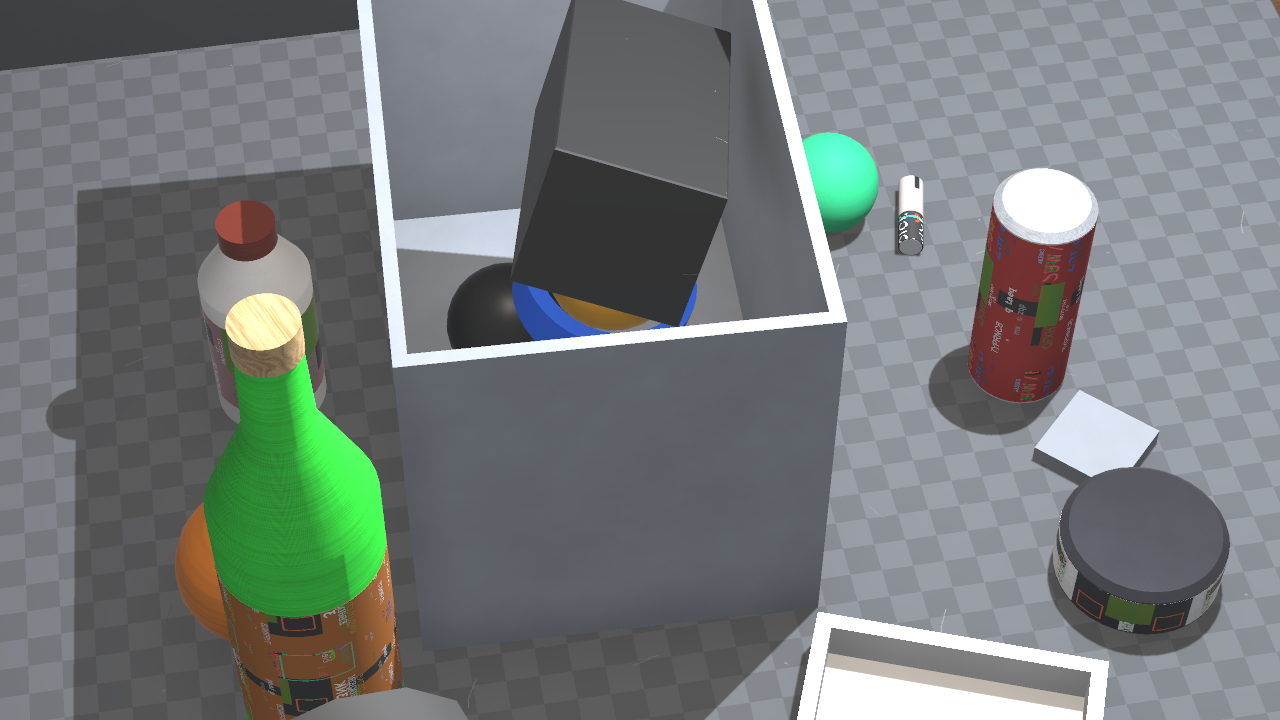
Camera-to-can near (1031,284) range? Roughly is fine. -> approx. 1.3 m
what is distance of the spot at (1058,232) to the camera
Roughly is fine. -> approx. 1.3 m
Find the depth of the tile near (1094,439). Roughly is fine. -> approx. 1.3 m
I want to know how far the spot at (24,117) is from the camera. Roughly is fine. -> approx. 1.5 m
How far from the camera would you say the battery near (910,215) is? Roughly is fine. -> approx. 1.4 m
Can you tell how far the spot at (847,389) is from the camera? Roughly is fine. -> approx. 1.4 m
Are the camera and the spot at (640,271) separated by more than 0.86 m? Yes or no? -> yes
